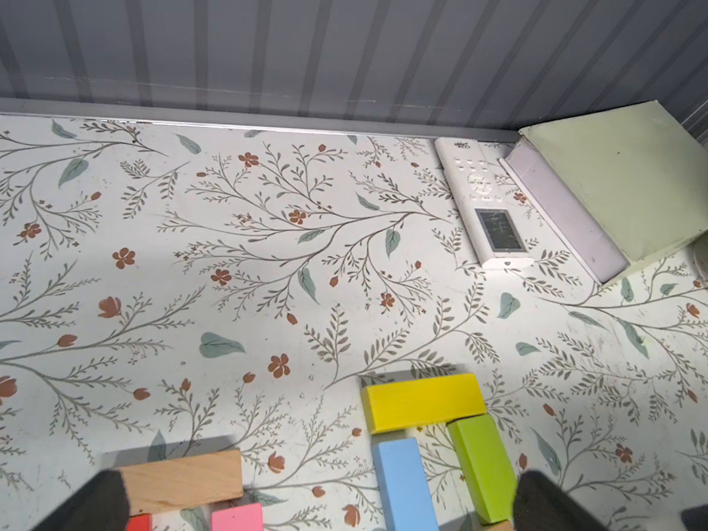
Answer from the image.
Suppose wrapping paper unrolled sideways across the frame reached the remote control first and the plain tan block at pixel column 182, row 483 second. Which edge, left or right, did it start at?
Right
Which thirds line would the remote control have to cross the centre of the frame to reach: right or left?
Left
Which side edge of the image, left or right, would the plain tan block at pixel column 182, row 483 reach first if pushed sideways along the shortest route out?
Left
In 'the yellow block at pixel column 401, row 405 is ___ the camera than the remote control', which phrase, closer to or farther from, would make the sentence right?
Closer to
